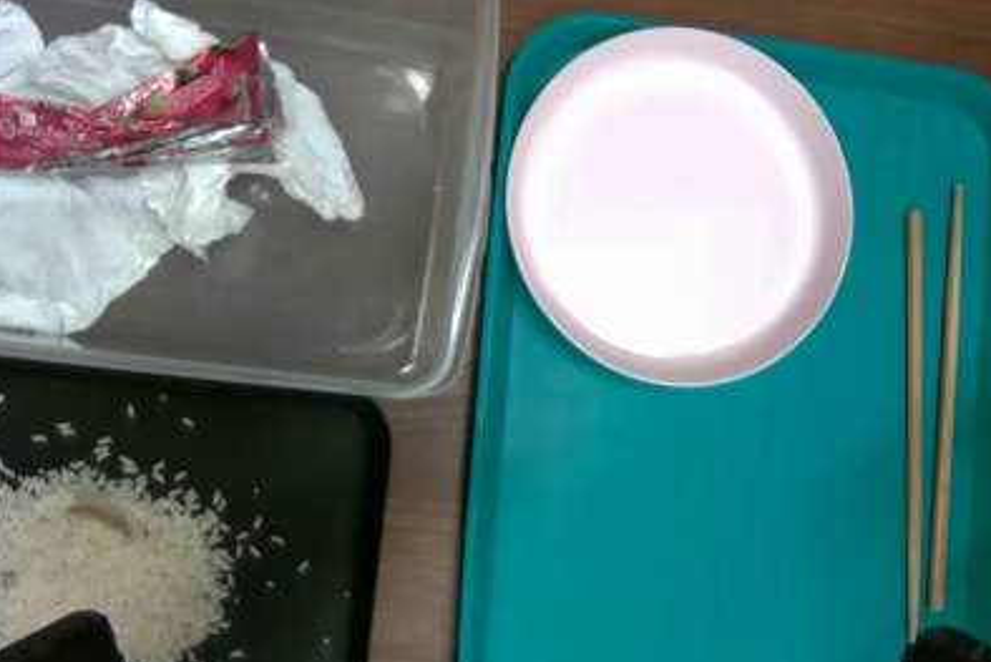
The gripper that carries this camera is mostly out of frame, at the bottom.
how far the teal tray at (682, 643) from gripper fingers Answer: 370 millimetres
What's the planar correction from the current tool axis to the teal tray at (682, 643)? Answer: right 88 millimetres, down 251 millimetres
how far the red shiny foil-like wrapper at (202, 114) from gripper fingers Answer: 335 millimetres
